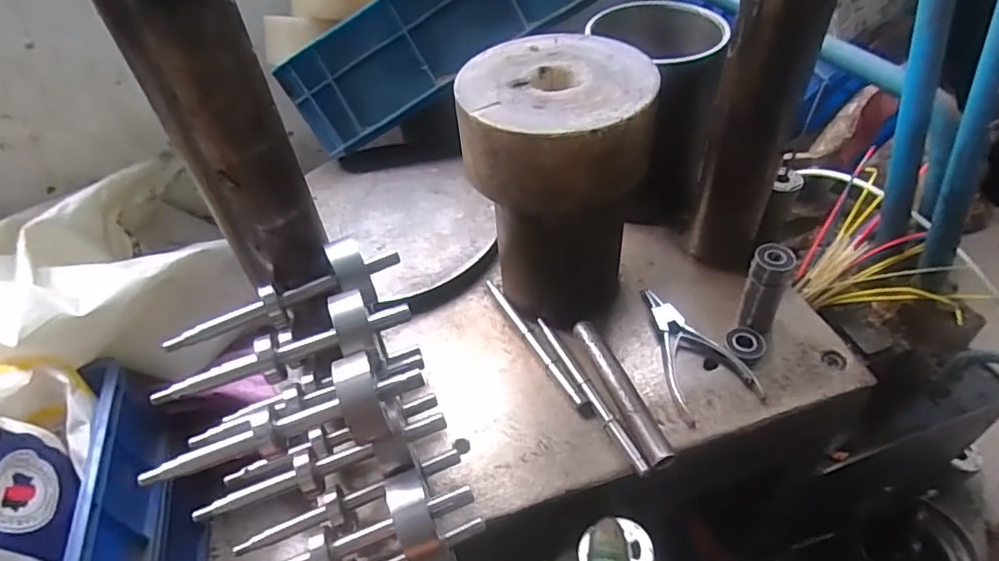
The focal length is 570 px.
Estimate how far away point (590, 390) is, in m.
0.474
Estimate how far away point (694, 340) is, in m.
0.496
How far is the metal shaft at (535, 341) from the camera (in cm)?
52.1
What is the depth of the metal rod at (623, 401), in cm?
47.4
